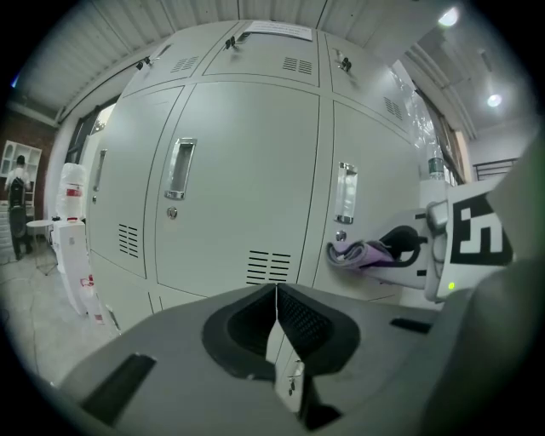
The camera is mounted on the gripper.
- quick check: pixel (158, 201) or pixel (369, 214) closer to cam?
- pixel (158, 201)
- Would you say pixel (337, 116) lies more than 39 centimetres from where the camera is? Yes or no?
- no
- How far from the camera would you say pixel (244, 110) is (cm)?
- ~18.4 centimetres
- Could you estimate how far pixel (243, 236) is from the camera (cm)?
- ~19.3 centimetres
